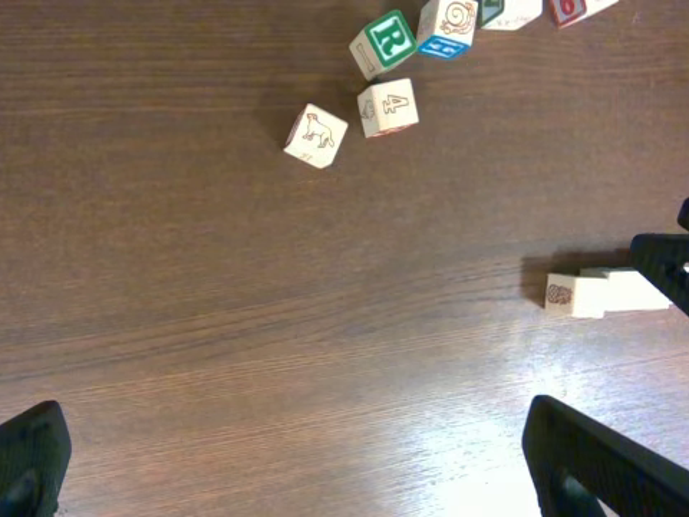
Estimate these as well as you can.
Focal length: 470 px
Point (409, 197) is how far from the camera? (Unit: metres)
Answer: 0.359 m
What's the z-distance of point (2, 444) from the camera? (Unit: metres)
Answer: 0.070 m
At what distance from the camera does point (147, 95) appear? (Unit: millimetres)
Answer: 299 mm
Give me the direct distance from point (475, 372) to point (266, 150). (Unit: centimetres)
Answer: 23.9 cm
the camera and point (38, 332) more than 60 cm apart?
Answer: No
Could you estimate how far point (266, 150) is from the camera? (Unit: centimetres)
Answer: 32.5 cm
